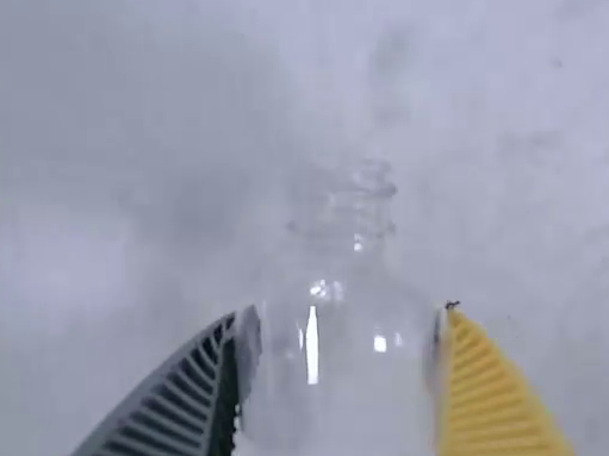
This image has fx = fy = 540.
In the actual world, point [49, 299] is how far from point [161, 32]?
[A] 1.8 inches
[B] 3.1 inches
B
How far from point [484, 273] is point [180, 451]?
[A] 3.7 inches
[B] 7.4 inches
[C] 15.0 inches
A
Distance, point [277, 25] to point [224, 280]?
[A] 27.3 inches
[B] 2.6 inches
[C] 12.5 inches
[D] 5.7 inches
B
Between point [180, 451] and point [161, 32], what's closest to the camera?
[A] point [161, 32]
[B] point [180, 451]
B
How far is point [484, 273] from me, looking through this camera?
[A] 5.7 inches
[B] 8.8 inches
A
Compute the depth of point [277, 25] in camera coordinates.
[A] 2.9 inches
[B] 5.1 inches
B
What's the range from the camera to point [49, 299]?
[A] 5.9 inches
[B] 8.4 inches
A
